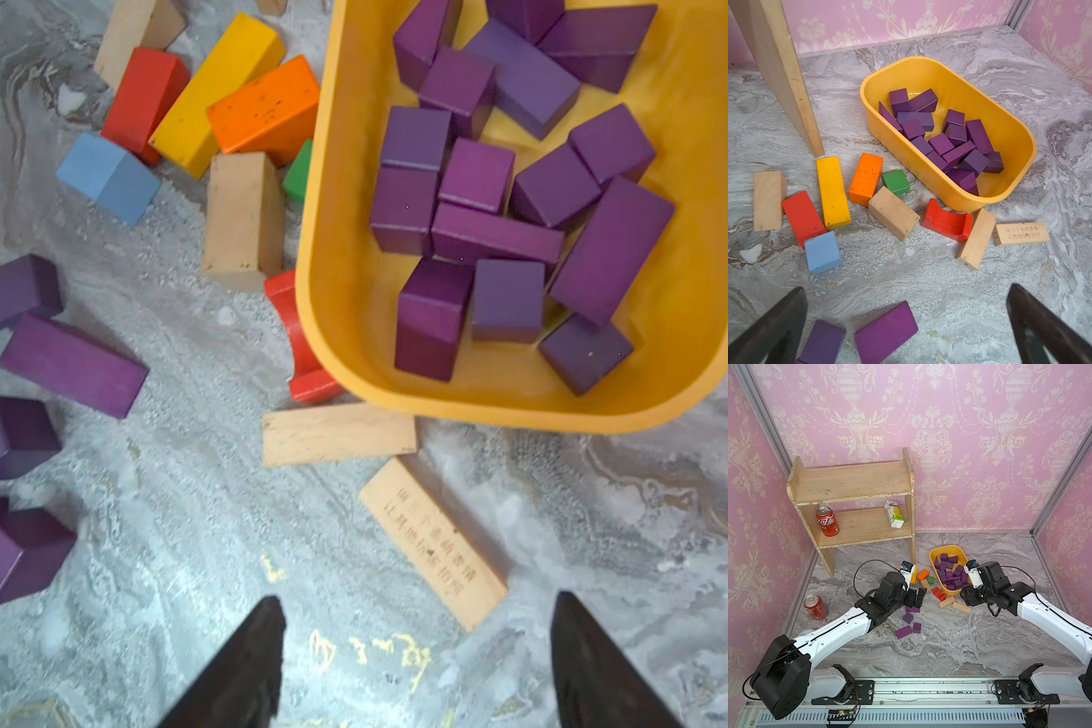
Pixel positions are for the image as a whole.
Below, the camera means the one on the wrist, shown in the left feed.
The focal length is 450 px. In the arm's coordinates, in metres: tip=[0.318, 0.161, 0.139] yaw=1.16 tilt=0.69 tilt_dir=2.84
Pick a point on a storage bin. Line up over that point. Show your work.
Storage bin: pixel (533, 414)
Where the gripper would land: (436, 542)
Error right in the picture ≈ 0.036 m
Error up in the picture ≈ 0.047 m
Picture right, in the arm's axes = (cos(yaw), sin(yaw)) = (cos(1.16), sin(1.16)) = (0.399, 0.917)
Picture up, in the arm's axes = (-sin(yaw), cos(yaw)) = (-0.917, 0.399)
Move = error right · picture right + error up · picture up = 0.036 · (0.399, 0.917) + 0.047 · (-0.917, 0.399) = (-0.029, 0.052) m
New position = tip + move = (0.318, 0.161) + (-0.029, 0.052) = (0.289, 0.213) m
Length of the move = √((-0.029)² + 0.052²) = 0.060 m
Already lined up (within 0.02 m)? 0.060 ≥ 0.02, so no
